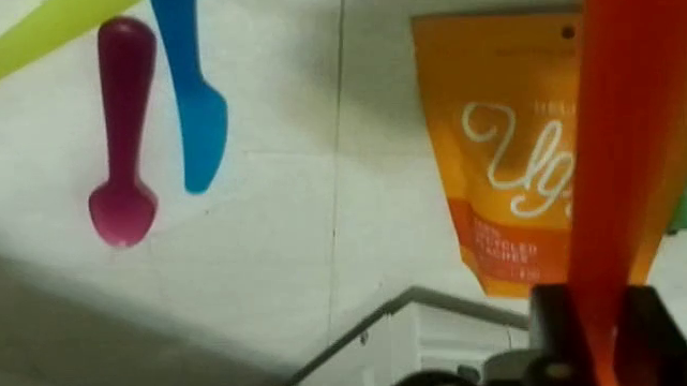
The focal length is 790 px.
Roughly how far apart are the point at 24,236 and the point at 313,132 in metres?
0.188

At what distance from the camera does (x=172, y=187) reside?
439 mm

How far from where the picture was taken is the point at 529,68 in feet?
1.152

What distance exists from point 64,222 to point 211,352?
184 mm

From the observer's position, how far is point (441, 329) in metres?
0.508

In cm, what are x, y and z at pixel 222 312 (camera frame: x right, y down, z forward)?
(-8.2, 8.3, 55.5)

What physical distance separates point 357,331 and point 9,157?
0.875 feet

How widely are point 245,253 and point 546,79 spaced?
224mm

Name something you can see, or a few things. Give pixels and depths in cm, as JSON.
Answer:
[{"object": "magenta plastic spoon", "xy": [122, 115], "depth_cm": 38.5}, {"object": "blue plastic knife", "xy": [179, 44], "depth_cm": 35.8}, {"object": "orange plastic spoon", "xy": [662, 30], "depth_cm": 13.4}]

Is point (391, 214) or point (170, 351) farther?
point (170, 351)

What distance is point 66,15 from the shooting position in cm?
34.1

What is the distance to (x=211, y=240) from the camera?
482 mm

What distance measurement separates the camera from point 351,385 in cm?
54.9

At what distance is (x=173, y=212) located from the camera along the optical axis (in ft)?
1.500

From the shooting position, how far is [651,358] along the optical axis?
0.439ft

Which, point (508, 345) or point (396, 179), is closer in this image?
point (396, 179)

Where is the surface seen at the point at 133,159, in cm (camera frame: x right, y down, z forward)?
(-10.3, -1.6, 41.2)

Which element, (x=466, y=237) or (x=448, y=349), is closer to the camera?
(x=466, y=237)
